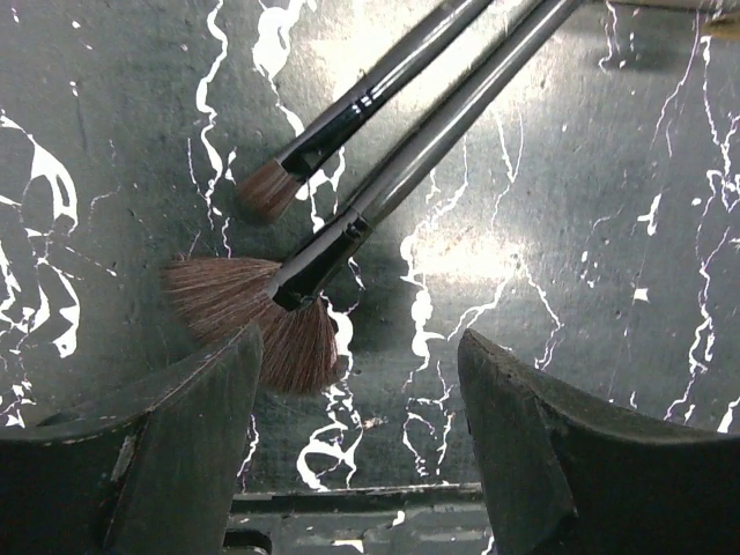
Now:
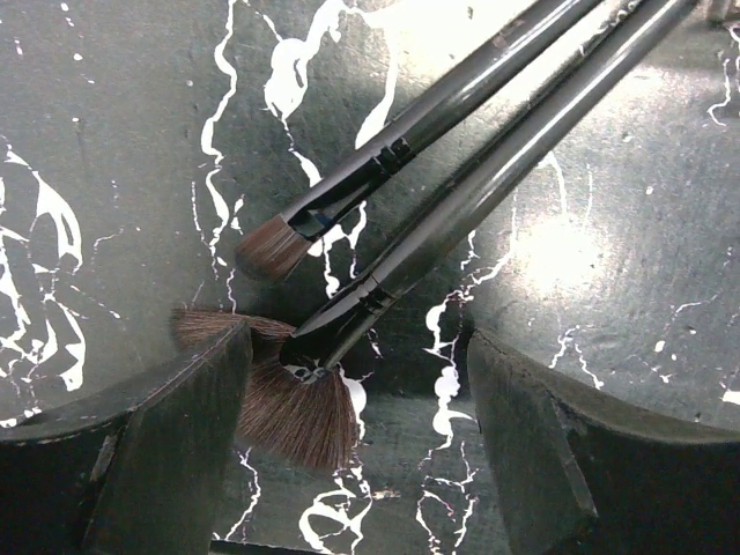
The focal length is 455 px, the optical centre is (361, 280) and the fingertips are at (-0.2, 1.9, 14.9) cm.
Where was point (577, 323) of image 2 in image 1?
[521, 242]
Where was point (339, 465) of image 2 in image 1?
[323, 387]
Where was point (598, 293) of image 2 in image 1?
[535, 214]
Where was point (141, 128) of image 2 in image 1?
[139, 90]
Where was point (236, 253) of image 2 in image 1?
[234, 198]
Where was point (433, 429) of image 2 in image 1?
[412, 352]
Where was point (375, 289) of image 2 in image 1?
[355, 220]
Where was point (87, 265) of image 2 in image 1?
[83, 225]
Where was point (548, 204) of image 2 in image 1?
[490, 142]
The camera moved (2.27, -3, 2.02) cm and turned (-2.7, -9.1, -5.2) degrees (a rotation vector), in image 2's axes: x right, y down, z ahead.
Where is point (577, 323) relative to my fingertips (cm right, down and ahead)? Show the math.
In image 1: (521, 242)
Lens distortion: small
Corrected for the turn = (521, 242) rotated by (2.7, 9.1, 5.2) degrees = (613, 236)
Shift in y = 236 - 323 = -87 px
Pixels from centre = 236 - 280 = -44 px
Depth = (focal length * move down - pixels from centre * move ahead) / shift = (455 * (-3) - (-44) * 2.02) / (-87) = (-1365 - (-88.88)) / (-87) = -1276.12 / (-87) = 14.7 cm
Right of the camera = (x - centre x) * depth / focal length = (577 - 361) * 14.7 / 455 = 7.0 cm
Down from the camera = (y - centre y) * depth / focal length = (323 - 280) * 14.7 / 455 = 1.4 cm
Offset = (right, down, depth) - fingertips = (7.0, 1.4, 14.7) - (-0.2, 1.9, 14.9) = (7.2, -0.5, -0.2) cm
Between the fingers? no
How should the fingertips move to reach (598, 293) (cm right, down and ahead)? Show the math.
In image 1: (535, 214)
Lens distortion: small
Corrected for the turn = (535, 214) rotated by (2.7, 9.1, 5.2) degrees = (633, 207)
Shift in y = 207 - 293 = -86 px
Pixels from centre = 207 - 280 = -73 px
Depth = (focal length * move down - pixels from centre * move ahead) / shift = (455 * (-3) - (-73) * 2.02) / (-86) = (-1365 - (-147.46)) / (-86) = -1217.54 / (-86) = 14.2 cm
Right of the camera = (x - centre x) * depth / focal length = (598 - 361) * 14.2 / 455 = 7.4 cm
Down from the camera = (y - centre y) * depth / focal length = (293 - 280) * 14.2 / 455 = 0.4 cm
Offset = (right, down, depth) - fingertips = (7.4, 0.4, 14.2) - (-0.2, 1.9, 14.9) = (7.6, -1.5, -0.7) cm
Between the fingers? no
